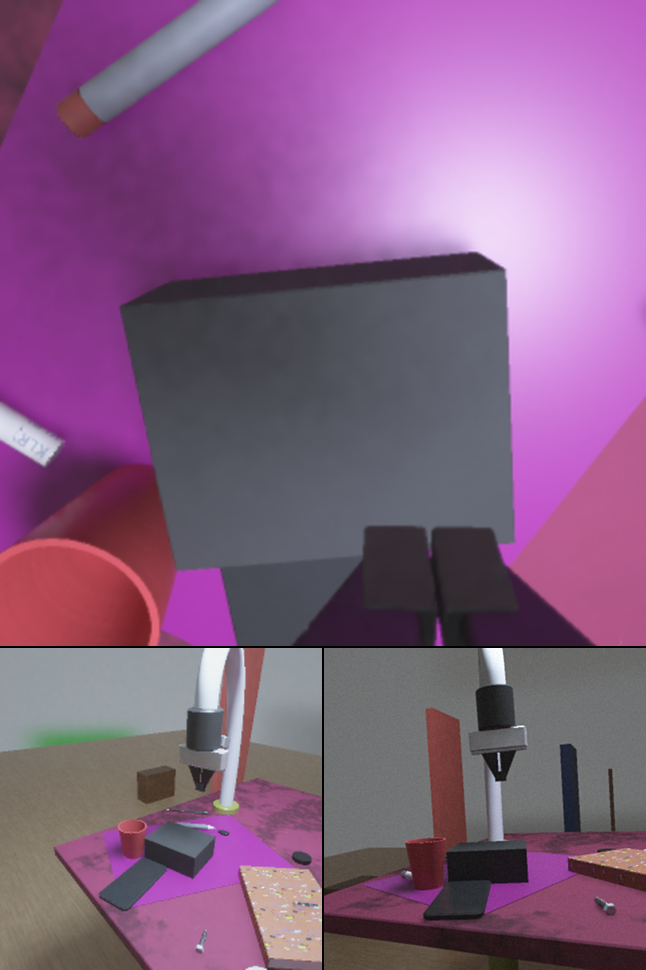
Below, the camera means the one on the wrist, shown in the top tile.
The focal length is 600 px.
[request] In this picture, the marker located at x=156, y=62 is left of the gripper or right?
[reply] For the marker located at x=156, y=62, it's left.
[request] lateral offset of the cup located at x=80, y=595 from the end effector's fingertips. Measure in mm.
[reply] About 141 millimeters left, I think.
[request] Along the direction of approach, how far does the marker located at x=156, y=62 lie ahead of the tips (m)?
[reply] 0.166 meters more.
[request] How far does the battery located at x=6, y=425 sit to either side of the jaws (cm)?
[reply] Close to 17.9 centimeters left.
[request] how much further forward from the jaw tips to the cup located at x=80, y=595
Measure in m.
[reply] Roughly 0.134 meters ahead of the tips.
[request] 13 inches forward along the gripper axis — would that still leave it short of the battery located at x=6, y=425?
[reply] no
